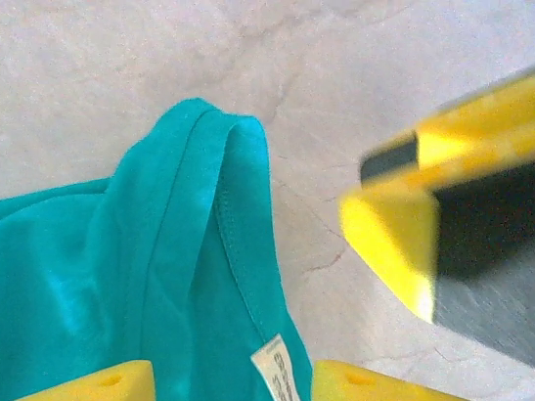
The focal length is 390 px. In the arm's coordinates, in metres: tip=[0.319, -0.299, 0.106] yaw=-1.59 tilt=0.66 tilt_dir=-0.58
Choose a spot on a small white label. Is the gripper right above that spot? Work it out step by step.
Small white label: at (284, 384)
Spot straight below the gripper: (191, 353)
Error right in the image ~ 0.042 m
Error up in the image ~ -0.018 m
Image right, in the arm's axes = (cos(yaw), sin(yaw)) = (cos(-1.59), sin(-1.59)) = (-0.019, -1.000)
Image up, in the arm's axes = (-sin(yaw), cos(yaw)) = (1.000, -0.019)
Move = error right * image right + error up * image up = 0.042 * (-0.019, -1.000) + (-0.018) * (1.000, -0.019) = (-0.019, -0.042) m
Goal = tip + move = (0.319, -0.299) + (-0.019, -0.042) = (0.300, -0.341) m
Distance to move = sqrt((-0.019)**2 + (-0.042)**2) = 0.046 m
Lined up (within 0.02 m)? 0.046 >= 0.02, so no
